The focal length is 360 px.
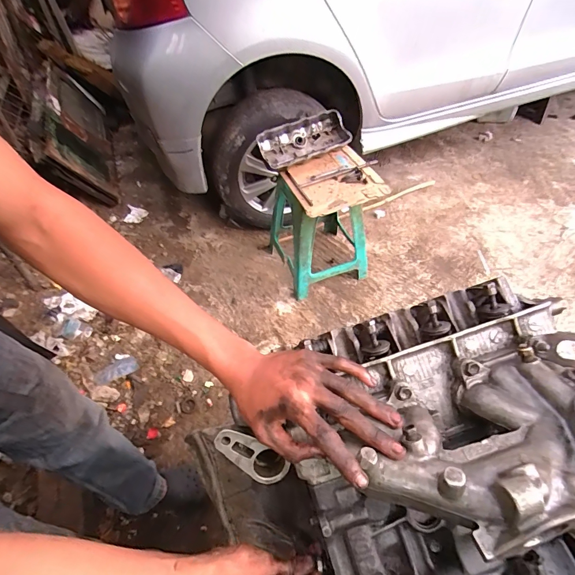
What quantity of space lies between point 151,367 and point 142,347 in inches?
3.50

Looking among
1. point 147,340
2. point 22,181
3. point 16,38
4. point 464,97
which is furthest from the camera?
point 16,38

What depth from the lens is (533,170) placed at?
1.817m

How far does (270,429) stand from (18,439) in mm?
556

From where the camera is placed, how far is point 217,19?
110.2cm

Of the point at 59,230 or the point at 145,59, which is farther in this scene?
the point at 145,59

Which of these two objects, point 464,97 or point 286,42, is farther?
point 464,97

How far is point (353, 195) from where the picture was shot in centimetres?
111.4

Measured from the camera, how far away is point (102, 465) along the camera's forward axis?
0.820m

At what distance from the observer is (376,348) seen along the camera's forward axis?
0.380 m

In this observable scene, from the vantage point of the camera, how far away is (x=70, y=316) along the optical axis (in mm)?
1289

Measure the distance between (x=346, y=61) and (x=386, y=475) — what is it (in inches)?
51.50

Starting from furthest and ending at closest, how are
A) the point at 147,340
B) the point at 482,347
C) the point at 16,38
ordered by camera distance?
the point at 16,38, the point at 147,340, the point at 482,347

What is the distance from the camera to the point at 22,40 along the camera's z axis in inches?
75.54

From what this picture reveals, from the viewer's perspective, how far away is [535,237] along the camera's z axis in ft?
5.039

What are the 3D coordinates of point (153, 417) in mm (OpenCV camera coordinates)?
(-428, 413, 1135)

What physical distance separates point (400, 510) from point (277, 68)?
1.332 metres

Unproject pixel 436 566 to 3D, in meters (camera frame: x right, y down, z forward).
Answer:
(0.144, 0.269, 0.344)

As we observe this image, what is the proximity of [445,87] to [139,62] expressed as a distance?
118.8 cm

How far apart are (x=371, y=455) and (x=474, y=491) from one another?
0.077 m

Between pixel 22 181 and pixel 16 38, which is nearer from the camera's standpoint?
pixel 22 181

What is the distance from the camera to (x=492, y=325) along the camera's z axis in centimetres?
37.8

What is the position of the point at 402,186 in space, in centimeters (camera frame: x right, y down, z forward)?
(58.2, -51.5, 180.9)
